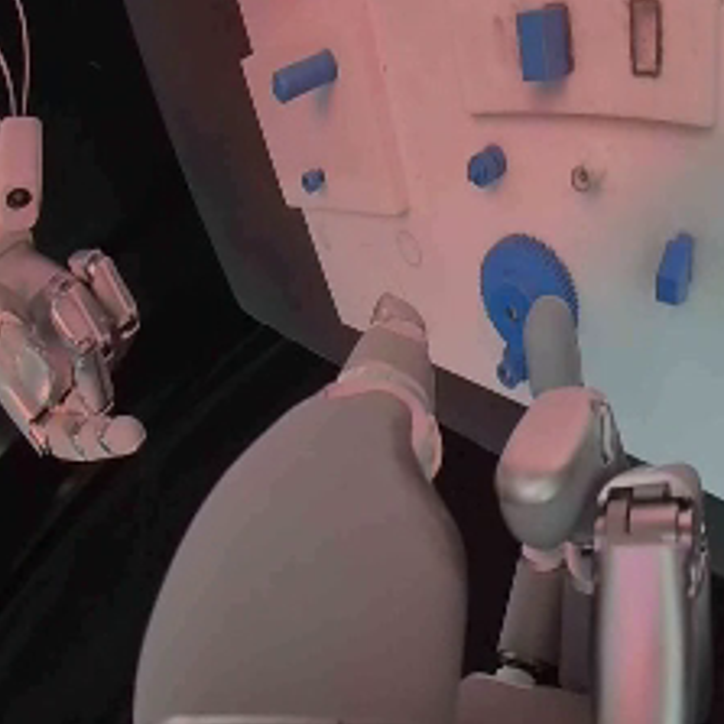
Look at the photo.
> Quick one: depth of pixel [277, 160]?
about 36.4 centimeters
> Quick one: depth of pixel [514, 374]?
about 25.2 centimeters
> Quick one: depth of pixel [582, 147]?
about 17.2 centimeters
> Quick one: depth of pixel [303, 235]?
about 43.2 centimeters
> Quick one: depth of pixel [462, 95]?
about 20.3 centimeters
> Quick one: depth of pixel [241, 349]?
about 132.3 centimeters
